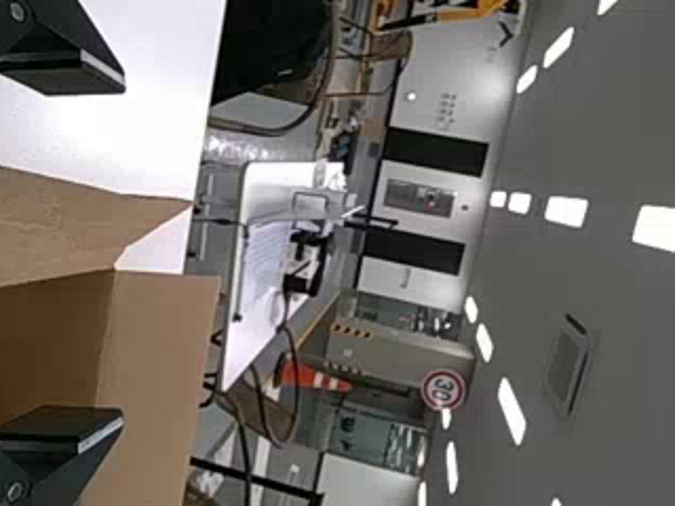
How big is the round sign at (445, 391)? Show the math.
Actual span ≈ 44.9 cm
Edges: (422, 391), (465, 391)
Apparent span = 465 − 422 = 43 px
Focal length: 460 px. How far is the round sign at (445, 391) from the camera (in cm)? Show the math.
Distance from the camera = focal length × actual span ÷ apparent span = 460 × 44.9 ÷ 43 = 480.3 cm
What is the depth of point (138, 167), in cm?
47.1
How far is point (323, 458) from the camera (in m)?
12.059
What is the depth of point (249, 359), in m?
1.356
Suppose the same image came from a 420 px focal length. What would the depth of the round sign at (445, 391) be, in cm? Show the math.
Distance from the camera = focal length × actual span ÷ apparent span = 420 × 44.9 ÷ 43 = 438.6 cm
